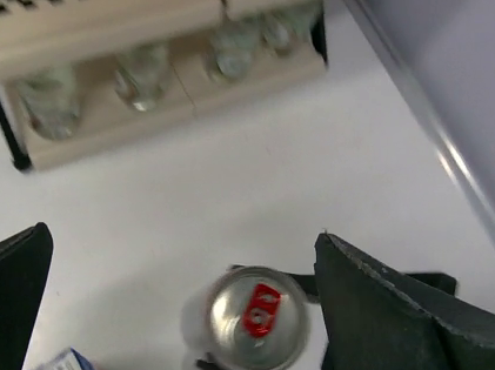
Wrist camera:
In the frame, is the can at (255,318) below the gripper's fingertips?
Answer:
Yes
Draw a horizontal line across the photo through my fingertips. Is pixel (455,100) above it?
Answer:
Yes
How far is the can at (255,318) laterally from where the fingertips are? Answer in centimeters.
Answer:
Right 3.2 cm
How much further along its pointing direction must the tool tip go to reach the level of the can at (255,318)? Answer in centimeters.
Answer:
0.9 cm
